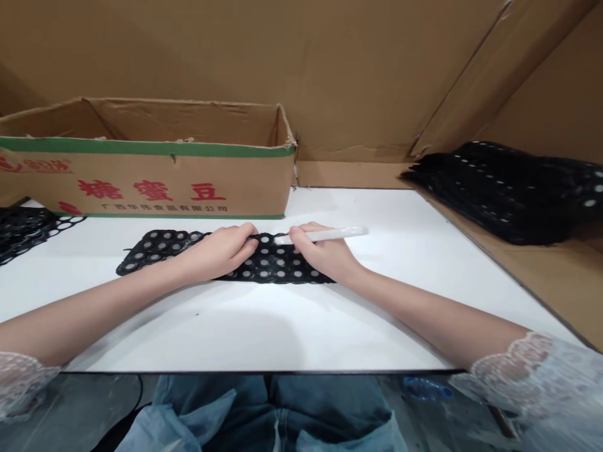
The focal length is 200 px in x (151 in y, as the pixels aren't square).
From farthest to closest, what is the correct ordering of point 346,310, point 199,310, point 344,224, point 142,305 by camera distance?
point 344,224 > point 346,310 > point 199,310 > point 142,305

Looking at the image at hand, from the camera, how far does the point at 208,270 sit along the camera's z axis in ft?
0.677

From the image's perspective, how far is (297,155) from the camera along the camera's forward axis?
0.560 m

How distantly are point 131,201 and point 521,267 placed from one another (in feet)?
1.945

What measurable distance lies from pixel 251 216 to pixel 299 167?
0.938 ft

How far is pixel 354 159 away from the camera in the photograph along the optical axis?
590mm

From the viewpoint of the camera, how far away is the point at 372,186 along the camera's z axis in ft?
1.626

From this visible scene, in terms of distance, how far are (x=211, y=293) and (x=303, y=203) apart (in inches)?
11.27

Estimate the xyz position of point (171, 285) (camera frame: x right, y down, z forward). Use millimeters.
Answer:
(-136, 84, 190)

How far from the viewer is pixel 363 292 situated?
0.738 feet

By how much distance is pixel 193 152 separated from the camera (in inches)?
8.90

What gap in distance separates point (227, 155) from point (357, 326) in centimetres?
30.0

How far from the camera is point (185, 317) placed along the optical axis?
0.651 ft

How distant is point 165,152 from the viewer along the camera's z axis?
223 mm

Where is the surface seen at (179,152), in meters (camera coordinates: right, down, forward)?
(-0.148, -0.118, 0.224)

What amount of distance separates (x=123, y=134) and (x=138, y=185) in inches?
13.15

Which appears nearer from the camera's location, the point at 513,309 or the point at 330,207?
the point at 513,309

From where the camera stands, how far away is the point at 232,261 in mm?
221

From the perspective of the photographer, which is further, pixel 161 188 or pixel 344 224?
pixel 344 224

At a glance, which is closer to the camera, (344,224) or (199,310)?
(199,310)

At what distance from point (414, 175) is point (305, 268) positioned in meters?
0.437

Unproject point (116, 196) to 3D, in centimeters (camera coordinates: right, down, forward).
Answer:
(-28.6, -6.2, 27.2)

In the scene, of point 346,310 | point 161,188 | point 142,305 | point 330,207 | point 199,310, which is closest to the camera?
point 142,305
